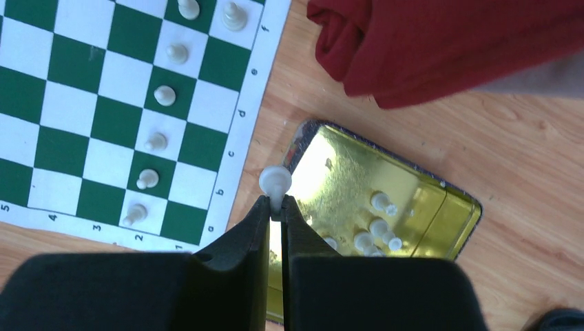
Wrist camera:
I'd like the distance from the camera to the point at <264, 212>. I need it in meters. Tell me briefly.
0.113 m or so.
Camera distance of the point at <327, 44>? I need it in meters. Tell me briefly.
It's roughly 0.238 m from the lens.
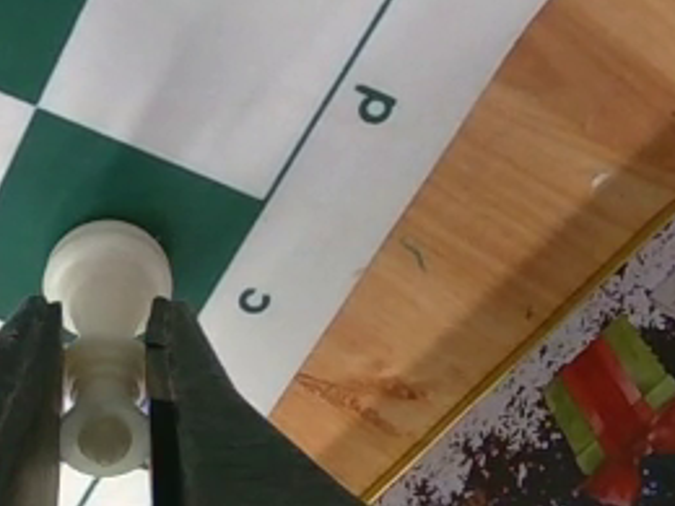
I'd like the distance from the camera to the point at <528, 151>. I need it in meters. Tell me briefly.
0.173 m or so.
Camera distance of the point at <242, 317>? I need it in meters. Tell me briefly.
It's roughly 0.179 m from the lens.
